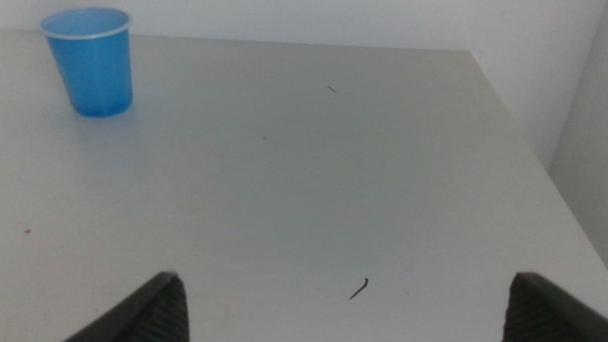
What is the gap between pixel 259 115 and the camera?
0.485 metres

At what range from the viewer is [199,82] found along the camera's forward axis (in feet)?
1.758

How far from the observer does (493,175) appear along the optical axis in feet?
1.382

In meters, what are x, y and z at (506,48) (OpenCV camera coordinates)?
(0.249, -0.151, 0.641)

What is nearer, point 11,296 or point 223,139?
point 11,296

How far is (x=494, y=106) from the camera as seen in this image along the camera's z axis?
20.77 inches

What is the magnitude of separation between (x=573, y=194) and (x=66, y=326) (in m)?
0.604

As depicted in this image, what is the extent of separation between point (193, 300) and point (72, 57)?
24.2 cm

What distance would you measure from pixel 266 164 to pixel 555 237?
0.714ft

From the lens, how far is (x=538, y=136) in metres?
0.716

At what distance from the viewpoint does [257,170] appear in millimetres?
410

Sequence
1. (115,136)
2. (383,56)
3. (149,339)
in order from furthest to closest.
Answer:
(383,56), (115,136), (149,339)

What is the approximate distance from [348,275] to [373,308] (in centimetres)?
2.9

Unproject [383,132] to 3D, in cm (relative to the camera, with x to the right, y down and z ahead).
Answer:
(7.1, -3.5, 46.9)

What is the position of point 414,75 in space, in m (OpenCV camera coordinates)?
(0.122, -0.106, 0.579)

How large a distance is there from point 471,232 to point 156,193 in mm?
224

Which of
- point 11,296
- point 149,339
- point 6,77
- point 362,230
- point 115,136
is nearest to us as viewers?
point 149,339

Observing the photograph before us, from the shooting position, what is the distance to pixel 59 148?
423mm

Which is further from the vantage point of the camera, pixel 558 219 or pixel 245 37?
pixel 245 37

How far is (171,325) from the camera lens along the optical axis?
0.342ft

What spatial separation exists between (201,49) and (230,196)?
28.2 cm

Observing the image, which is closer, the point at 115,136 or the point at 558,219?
the point at 558,219

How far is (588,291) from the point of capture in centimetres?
31.9
